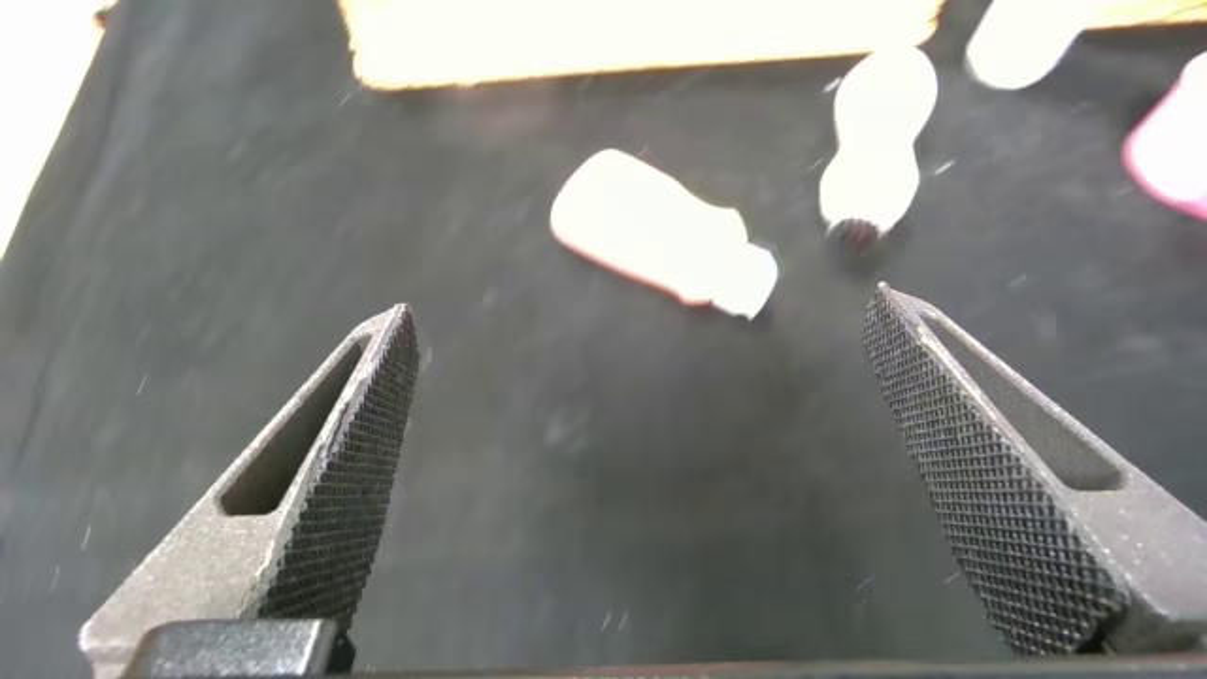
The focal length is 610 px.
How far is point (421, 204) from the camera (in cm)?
34.6
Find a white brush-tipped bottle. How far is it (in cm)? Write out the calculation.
Position in the image: (887, 95)
Endpoints: (837, 136), (913, 152)
Apparent size = √((913 − 837)² + (152 − 136)²) = 78 px
Actual size ≈ 4.4 cm
Depth = focal length × actual size / apparent size = 610 × 4.4 / 78 = 34.4 cm
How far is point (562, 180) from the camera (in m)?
0.36
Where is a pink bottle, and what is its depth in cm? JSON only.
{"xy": [1166, 142], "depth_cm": 34.2}
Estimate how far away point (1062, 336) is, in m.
0.30
